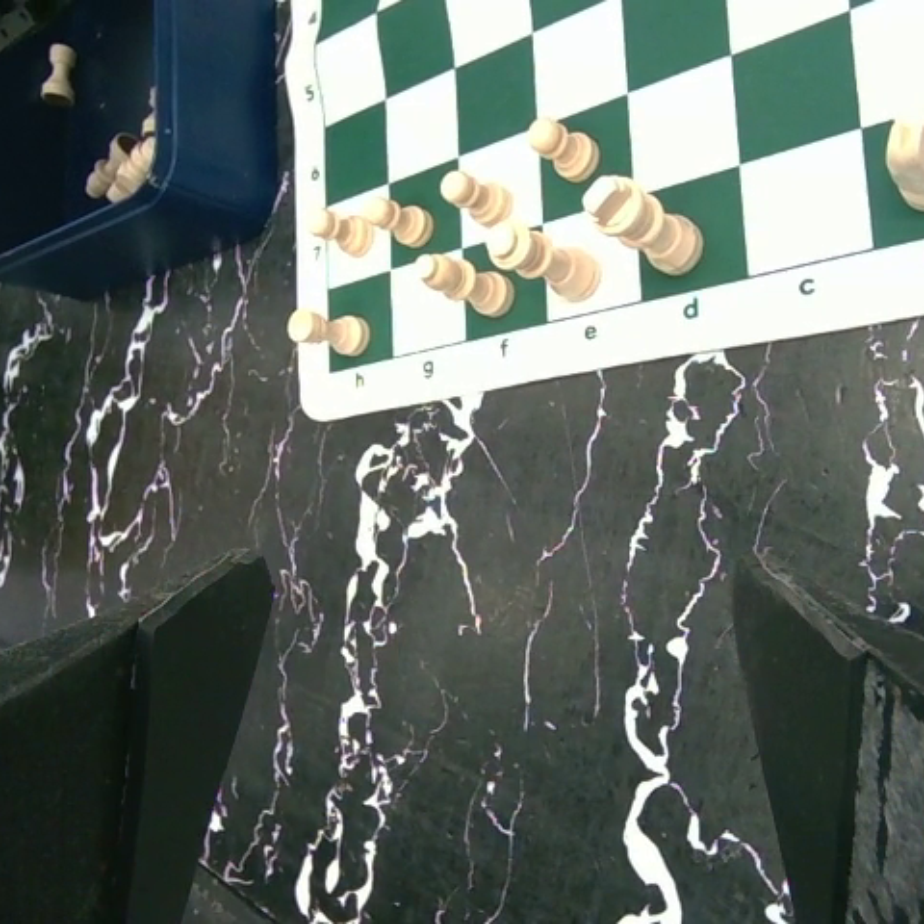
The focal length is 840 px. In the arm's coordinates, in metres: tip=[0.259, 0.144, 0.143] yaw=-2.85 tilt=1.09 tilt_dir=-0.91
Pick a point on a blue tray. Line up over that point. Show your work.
Blue tray: pixel (58, 241)
Going straight down, the gripper lands at: (749, 562)
Gap right in the image ≈ -0.314 m
Gap up in the image ≈ 0.154 m
Image right, in the arm's axes = (cos(yaw), sin(yaw)) = (cos(-2.85), sin(-2.85)) = (-0.958, -0.287)
Image up, in the arm's axes = (-sin(yaw), cos(yaw)) = (0.287, -0.958)
Move = gap right × image right + gap up × image up = -0.314 × (-0.958, -0.287) + 0.154 × (0.287, -0.958) = (0.345, -0.057) m
Goal = tip + move = (0.259, 0.144) + (0.345, -0.057) = (0.604, 0.087) m
Distance to move = √(0.345² + (-0.057)²) = 0.350 m
Already lined up (within 0.02 m)? 0.350 ≥ 0.02, so no
